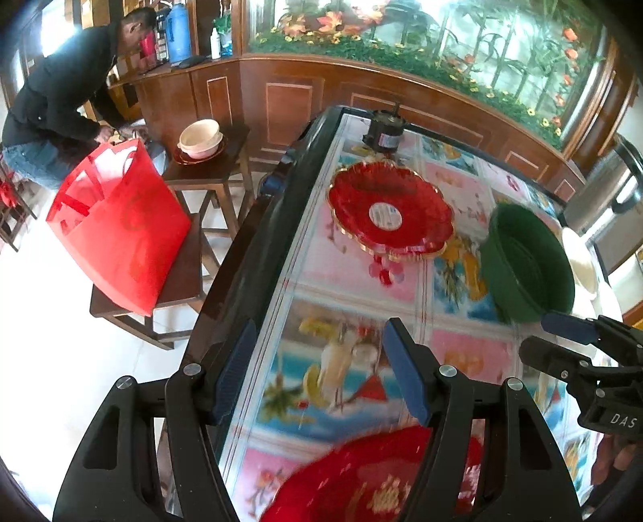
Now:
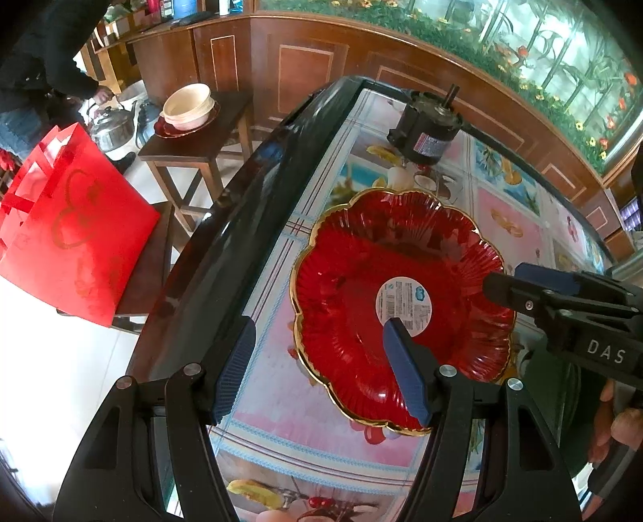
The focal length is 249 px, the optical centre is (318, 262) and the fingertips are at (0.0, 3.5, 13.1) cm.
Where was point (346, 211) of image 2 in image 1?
[345, 172]
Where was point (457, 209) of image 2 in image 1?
[405, 167]
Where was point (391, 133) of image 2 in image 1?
[364, 137]
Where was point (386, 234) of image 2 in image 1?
[369, 184]
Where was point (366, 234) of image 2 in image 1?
[358, 184]
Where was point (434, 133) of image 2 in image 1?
[388, 132]
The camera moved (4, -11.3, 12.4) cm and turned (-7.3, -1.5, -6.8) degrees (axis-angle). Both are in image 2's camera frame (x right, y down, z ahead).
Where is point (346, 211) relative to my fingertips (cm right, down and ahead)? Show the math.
Same point in image 1: (345, 172)
Lens distortion: too large to triangulate
Depth ≈ 15.5 cm
Right of the camera = (x − centre x) × depth / focal length = (346 − 318) × 15.5 / 249 = 1.7 cm
Down from the camera = (y − centre y) × depth / focal length = (211 − 262) × 15.5 / 249 = -3.2 cm
From the fingertips = (right, down, depth) − fingertips = (1.7, -3.2, 15.5) − (0.0, 3.5, 13.1) = (1.7, -6.7, 2.4) cm
Between the fingers? no
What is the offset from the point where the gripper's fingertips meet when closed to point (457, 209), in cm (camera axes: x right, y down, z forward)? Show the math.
Same point in image 1: (405, 167)
Lens distortion: too large to triangulate
Depth ≈ 16.5 cm
Right of the camera ≈ 10.6 cm
Down from the camera ≈ -4.1 cm
From the fingertips = (right, down, depth) − fingertips = (10.6, -4.1, 16.5) − (0.0, 3.5, 13.1) = (10.6, -7.6, 3.4) cm
Between the fingers? no
